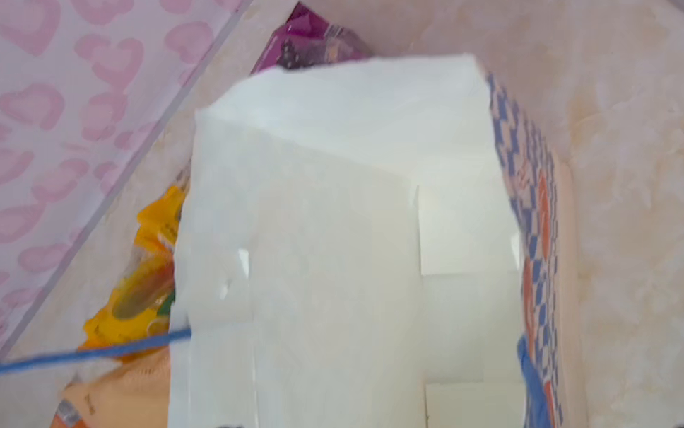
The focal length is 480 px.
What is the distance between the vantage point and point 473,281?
17.74 inches

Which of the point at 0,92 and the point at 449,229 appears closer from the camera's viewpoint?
the point at 449,229

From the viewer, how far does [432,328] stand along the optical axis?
1.551 feet

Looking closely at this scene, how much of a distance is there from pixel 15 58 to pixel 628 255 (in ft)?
2.149

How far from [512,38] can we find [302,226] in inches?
10.92

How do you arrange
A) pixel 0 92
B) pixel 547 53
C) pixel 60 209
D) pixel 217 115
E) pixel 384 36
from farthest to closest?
1. pixel 60 209
2. pixel 0 92
3. pixel 384 36
4. pixel 547 53
5. pixel 217 115

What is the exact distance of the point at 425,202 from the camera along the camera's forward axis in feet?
1.587

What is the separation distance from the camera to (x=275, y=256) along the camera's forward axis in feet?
1.007

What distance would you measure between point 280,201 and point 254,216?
0.021 meters

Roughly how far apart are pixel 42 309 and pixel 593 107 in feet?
2.669

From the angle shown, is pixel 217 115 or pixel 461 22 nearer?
pixel 217 115

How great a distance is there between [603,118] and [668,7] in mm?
108

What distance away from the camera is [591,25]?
39.3 centimetres

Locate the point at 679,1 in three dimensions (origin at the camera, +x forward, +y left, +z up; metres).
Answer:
(0.352, -0.294, 0.175)

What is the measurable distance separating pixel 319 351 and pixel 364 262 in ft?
0.264

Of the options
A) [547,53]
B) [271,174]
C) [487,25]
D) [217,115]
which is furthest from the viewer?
[487,25]

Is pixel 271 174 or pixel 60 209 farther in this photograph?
pixel 60 209

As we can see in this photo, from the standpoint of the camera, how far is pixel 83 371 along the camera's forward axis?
2.528 ft

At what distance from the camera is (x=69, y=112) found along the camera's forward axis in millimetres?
675

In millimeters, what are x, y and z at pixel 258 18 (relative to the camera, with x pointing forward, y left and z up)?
(631, 99, 233)

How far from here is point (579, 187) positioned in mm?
396

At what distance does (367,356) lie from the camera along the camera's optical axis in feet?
1.257

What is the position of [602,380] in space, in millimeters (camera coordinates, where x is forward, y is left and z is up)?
(378, -224, -136)
